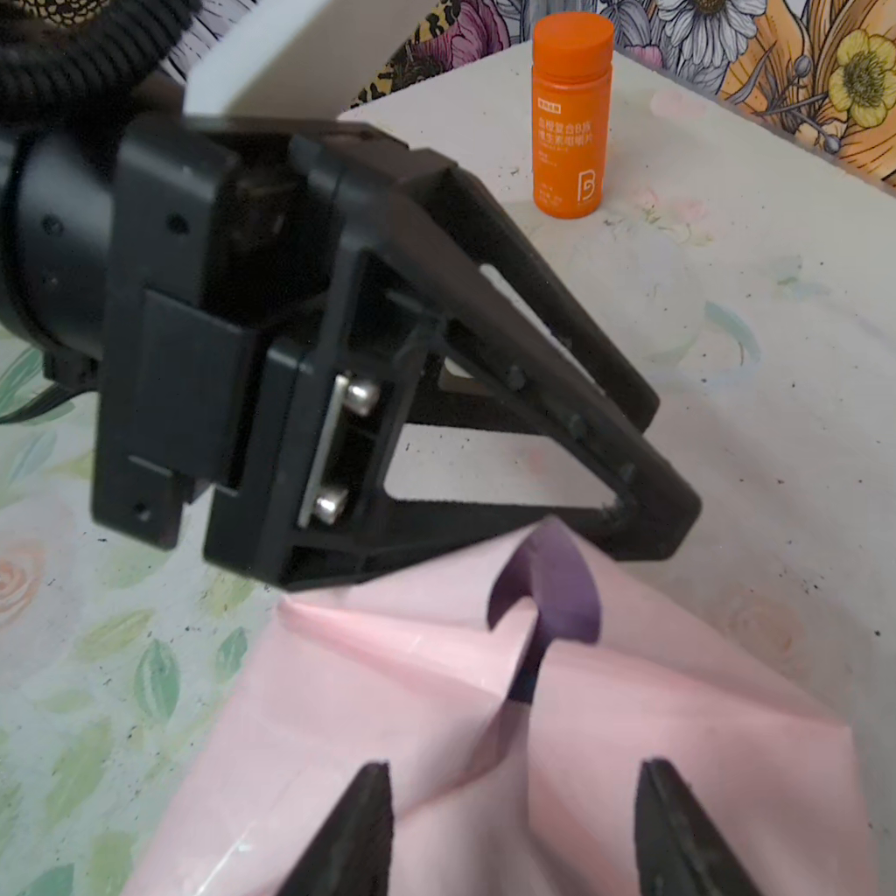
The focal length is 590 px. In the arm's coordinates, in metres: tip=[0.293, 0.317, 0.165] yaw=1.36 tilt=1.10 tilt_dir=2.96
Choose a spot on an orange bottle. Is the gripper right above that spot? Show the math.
Orange bottle: pixel (572, 38)
Spot straight below the gripper: (530, 864)
Offset right in the picture ~ 0.040 m
Offset up in the picture ~ 0.392 m
Picture right, in the arm's axes = (cos(yaw), sin(yaw)) = (cos(1.36), sin(1.36)) = (0.209, 0.978)
Picture up, in the arm's axes = (-sin(yaw), cos(yaw)) = (-0.978, 0.209)
Move = offset right * picture right + offset up * picture up = 0.040 * (0.209, 0.978) + 0.392 * (-0.978, 0.209) = (-0.375, 0.121) m
Target = tip + move = (0.293, 0.317) + (-0.375, 0.121) = (-0.082, 0.438) m
Distance to move = sqrt((-0.375)**2 + 0.121**2) = 0.394 m
Lined up (within 0.02 m)? 0.394 >= 0.02, so no
